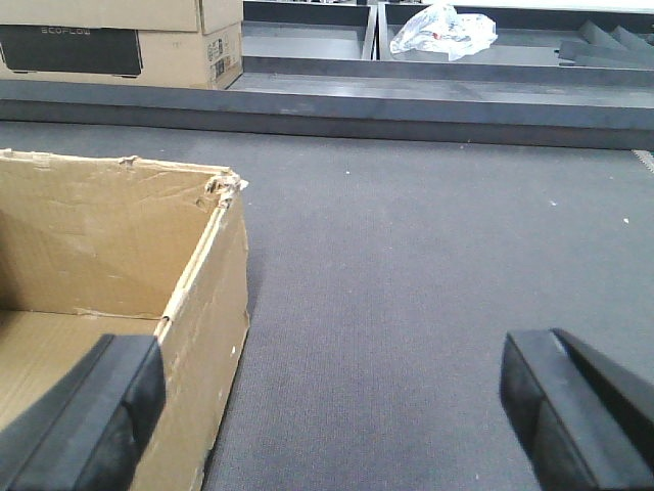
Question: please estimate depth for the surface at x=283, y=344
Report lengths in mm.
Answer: Somewhere near 513 mm.

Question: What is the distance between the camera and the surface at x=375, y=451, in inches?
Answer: The surface at x=375, y=451 sits about 16.4 in away.

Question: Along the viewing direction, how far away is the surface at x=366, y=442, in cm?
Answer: Looks like 42.3 cm.

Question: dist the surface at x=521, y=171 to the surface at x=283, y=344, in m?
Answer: About 0.514 m, straight-line.

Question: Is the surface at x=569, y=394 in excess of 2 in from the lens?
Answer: yes

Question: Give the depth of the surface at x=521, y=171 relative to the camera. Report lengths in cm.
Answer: It's roughly 81.7 cm from the lens.

